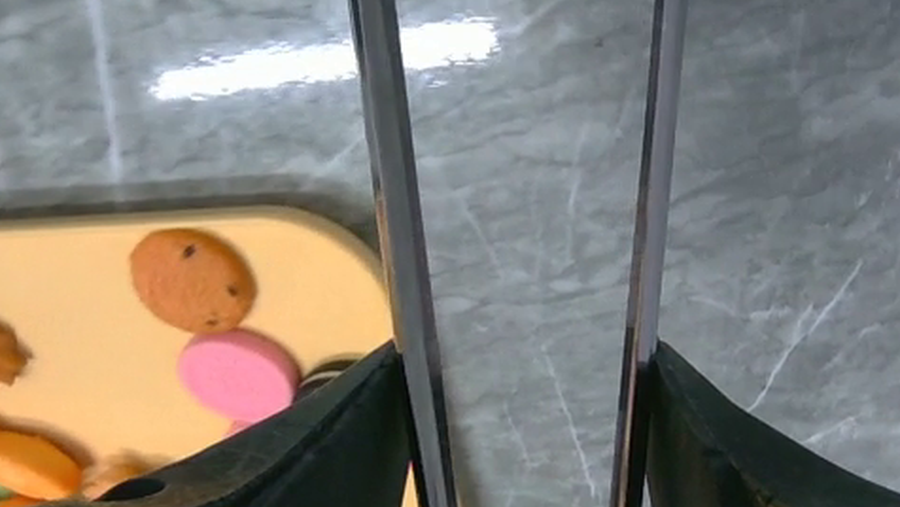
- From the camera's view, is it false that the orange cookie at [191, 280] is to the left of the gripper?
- No
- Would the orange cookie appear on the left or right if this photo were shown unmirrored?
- Left
